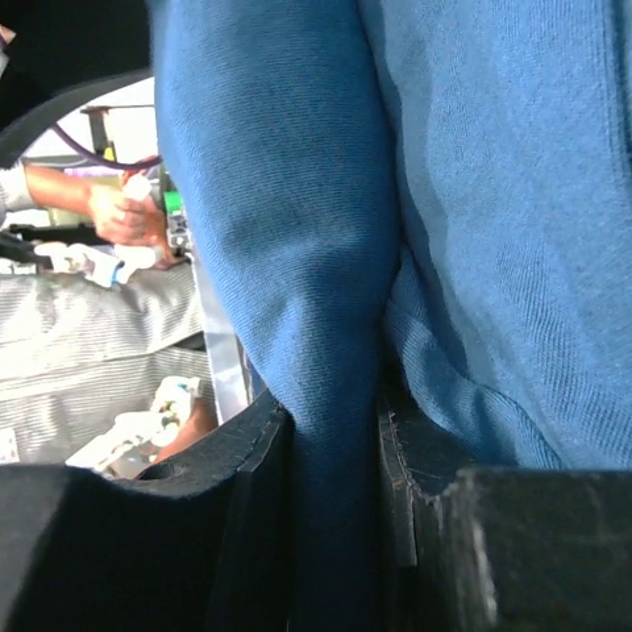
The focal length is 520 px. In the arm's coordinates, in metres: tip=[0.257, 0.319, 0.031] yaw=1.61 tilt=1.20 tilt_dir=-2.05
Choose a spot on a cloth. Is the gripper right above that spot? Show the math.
Cloth: at (516, 187)
Spot straight below the gripper: (360, 373)
Error right in the image ≈ 0.049 m
Error up in the image ≈ 0.060 m
Image right, in the arm's axes = (cos(yaw), sin(yaw)) = (cos(1.61), sin(1.61)) = (-0.039, 0.999)
Image up, in the arm's axes = (-sin(yaw), cos(yaw)) = (-0.999, -0.039)
Move = error right * image right + error up * image up = 0.049 * (-0.039, 0.999) + 0.060 * (-0.999, -0.039) = (-0.062, 0.047) m
Goal = tip + move = (0.257, 0.319) + (-0.062, 0.047) = (0.195, 0.366) m
Length of the move = sqrt((-0.062)^2 + 0.047^2) = 0.078 m
Lined up (within 0.02 m)? 0.078 >= 0.02, so no
